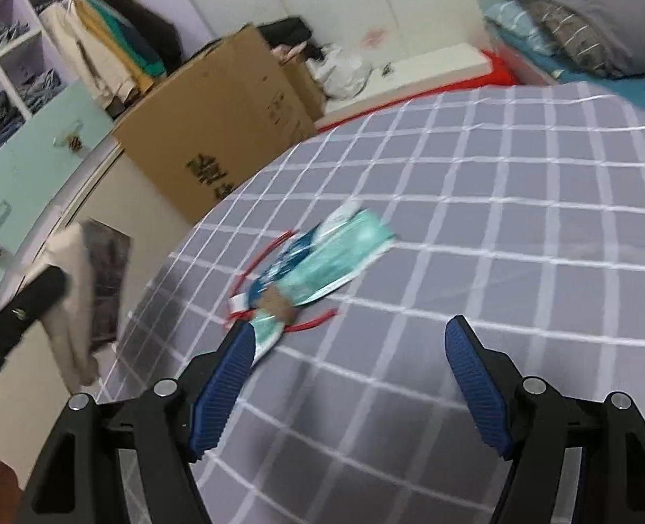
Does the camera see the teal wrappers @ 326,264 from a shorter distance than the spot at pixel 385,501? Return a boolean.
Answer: False
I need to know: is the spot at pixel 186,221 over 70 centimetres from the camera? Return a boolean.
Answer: True
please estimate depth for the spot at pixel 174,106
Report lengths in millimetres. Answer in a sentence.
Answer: Seen from the camera, the spot at pixel 174,106 lies at a depth of 712 millimetres.
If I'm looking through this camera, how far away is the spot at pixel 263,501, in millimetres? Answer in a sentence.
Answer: From where the picture was taken, the spot at pixel 263,501 is about 128 millimetres away.
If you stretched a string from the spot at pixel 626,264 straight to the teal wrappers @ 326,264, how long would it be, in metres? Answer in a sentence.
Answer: As the crow flies, the spot at pixel 626,264 to the teal wrappers @ 326,264 is 0.17 metres.
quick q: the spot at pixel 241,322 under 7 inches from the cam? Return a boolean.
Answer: True
